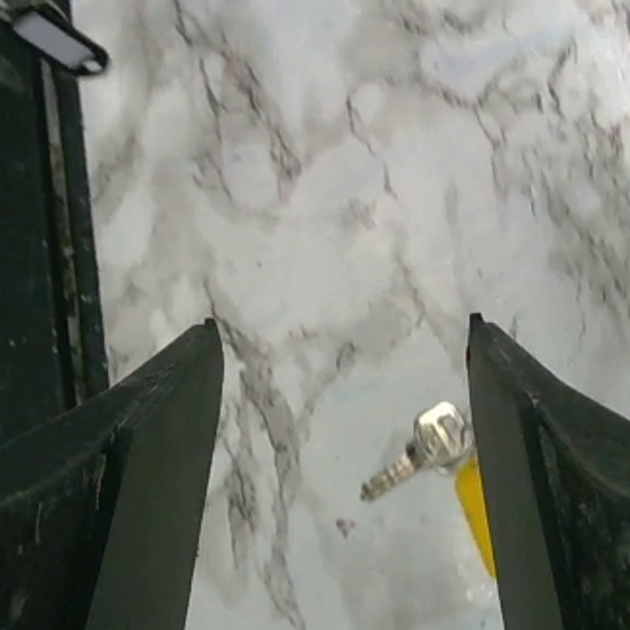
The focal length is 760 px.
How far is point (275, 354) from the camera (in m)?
0.335
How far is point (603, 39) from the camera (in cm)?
30.8
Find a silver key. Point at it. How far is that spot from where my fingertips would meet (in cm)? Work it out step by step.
Where the fingertips would meet: pixel (343, 340), depth ~ 14.9 cm
Silver key: pixel (439, 447), depth ~ 30.1 cm
Ahead = object depth - fingertip depth = 30.1 - 14.9 = 15.2 cm
Right of the fingertips ~ 3.2 cm
Down from the fingertips ~ 6.3 cm
Distance = sqrt(ahead**2 + right**2 + down**2) = sqrt(15.2**2 + 3.2**2 + 6.3**2) = 16.8 cm
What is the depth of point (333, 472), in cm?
31.5
